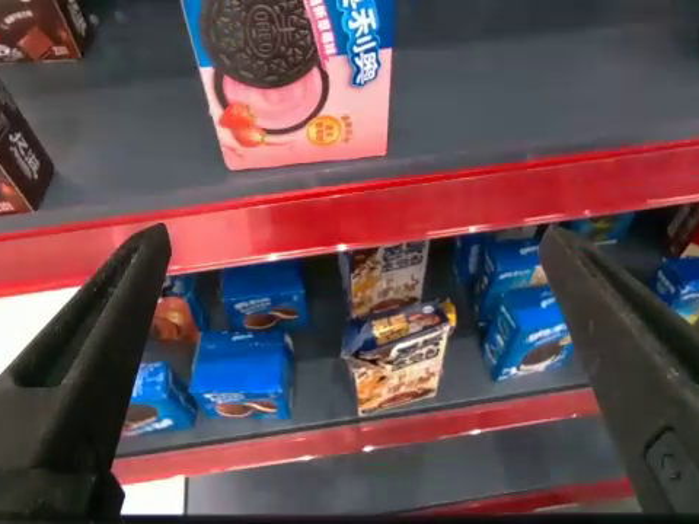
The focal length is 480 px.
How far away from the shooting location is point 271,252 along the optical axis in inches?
11.42

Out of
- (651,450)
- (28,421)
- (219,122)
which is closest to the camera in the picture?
(28,421)

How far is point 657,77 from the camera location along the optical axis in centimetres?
33.8

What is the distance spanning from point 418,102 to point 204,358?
1.335ft

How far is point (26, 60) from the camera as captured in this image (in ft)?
1.27

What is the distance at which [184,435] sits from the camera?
604 millimetres

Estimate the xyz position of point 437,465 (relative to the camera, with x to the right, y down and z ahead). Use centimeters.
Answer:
(14.4, 33.3, 78.4)

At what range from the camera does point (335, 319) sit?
2.307 ft

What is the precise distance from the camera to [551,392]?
0.65 meters

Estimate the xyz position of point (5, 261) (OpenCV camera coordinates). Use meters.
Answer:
(-0.205, -0.001, 0.269)

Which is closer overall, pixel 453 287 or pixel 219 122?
pixel 219 122

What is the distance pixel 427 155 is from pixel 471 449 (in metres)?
0.65

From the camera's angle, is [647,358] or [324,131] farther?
[324,131]

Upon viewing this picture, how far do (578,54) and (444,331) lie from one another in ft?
0.93

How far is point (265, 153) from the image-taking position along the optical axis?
0.908 ft

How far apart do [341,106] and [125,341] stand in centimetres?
19.3

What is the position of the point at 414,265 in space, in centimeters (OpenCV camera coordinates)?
(8.1, 0.4, 60.4)

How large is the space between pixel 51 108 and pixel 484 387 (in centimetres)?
58.0

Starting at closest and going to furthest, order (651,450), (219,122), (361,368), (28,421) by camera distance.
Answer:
1. (28,421)
2. (651,450)
3. (219,122)
4. (361,368)

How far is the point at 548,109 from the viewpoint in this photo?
12.51 inches

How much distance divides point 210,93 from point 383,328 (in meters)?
0.34

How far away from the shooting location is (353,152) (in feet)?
0.93

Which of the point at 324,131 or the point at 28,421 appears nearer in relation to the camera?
the point at 28,421
